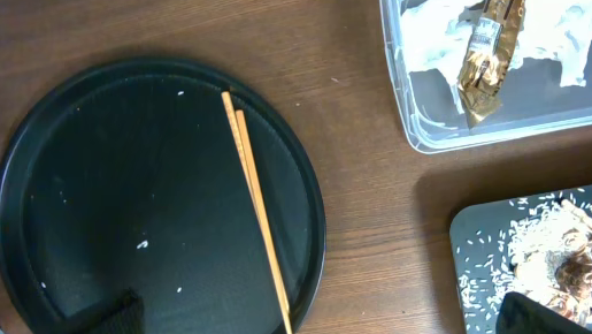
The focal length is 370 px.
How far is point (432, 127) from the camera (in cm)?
37.6
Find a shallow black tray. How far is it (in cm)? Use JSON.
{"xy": [121, 175], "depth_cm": 40.7}
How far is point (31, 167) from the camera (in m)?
0.41
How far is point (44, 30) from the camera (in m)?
0.41
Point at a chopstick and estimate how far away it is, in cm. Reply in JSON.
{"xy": [236, 116], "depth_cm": 38.8}
